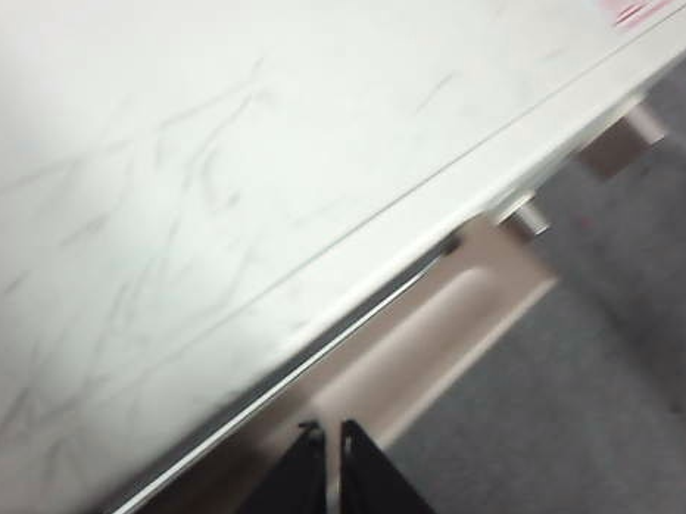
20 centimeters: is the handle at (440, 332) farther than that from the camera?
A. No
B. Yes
A.
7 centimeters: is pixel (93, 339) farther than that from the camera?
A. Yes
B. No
A.
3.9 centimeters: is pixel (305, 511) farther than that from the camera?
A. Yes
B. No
A.
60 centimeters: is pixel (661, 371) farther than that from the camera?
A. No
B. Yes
A.
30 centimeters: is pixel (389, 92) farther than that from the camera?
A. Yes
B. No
B.
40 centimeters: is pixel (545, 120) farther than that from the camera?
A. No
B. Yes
A.
